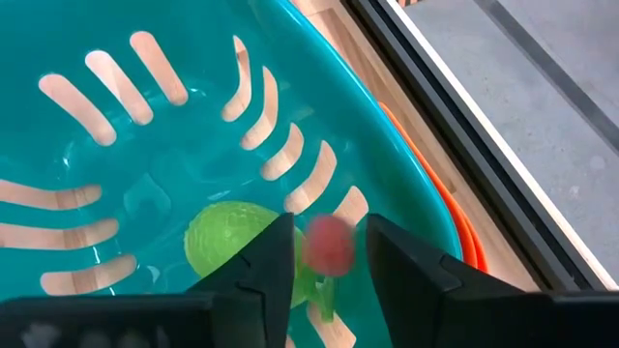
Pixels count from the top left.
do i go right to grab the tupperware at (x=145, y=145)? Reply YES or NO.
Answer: NO
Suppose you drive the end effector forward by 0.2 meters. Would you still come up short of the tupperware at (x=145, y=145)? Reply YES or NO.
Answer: NO
